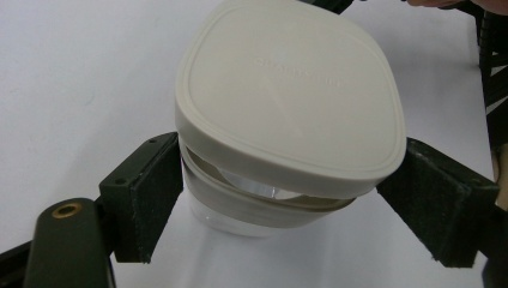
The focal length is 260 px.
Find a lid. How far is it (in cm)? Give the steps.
Location: (288, 90)
Edge pixels: (179, 73), (402, 118)
Span in pixels = √((402 - 179)² + (118 - 73)²) = 227 px
True span ≈ 6.9 cm
Depth = focal length · true span / span in pixels = 260 · 6.9 / 227 = 7.9 cm
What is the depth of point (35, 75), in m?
0.200
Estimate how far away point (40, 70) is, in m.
0.202
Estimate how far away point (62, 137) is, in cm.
18.4
